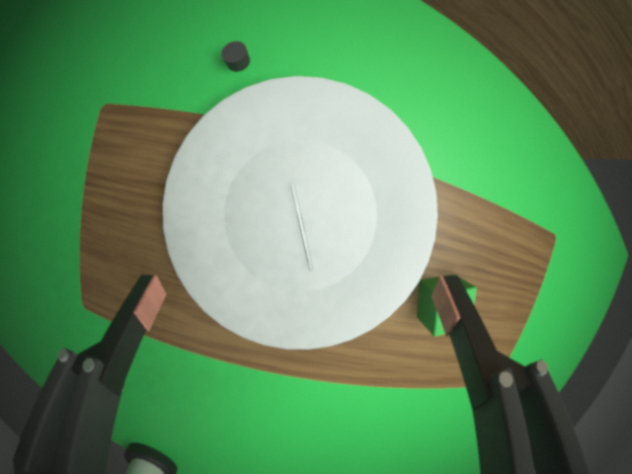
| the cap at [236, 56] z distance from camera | 16.5 cm. |
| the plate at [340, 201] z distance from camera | 20.6 cm. |
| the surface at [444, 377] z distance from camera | 25.6 cm. |
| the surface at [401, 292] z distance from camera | 20.7 cm. |
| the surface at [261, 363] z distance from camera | 23.3 cm. |
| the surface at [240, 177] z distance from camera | 19.7 cm. |
